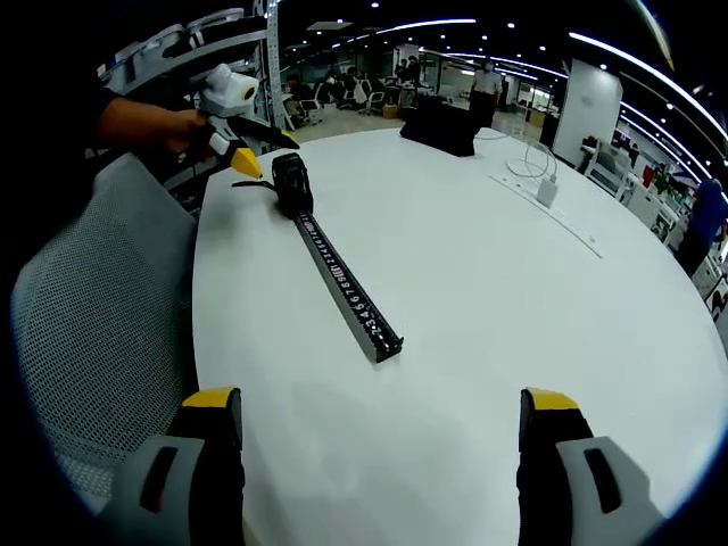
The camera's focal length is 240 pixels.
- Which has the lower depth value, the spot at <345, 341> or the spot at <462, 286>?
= spot at <345, 341>
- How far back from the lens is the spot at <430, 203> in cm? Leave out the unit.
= 36.2
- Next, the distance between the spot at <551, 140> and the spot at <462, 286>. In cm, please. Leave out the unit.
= 569.2
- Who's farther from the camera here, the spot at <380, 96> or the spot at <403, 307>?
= spot at <380, 96>
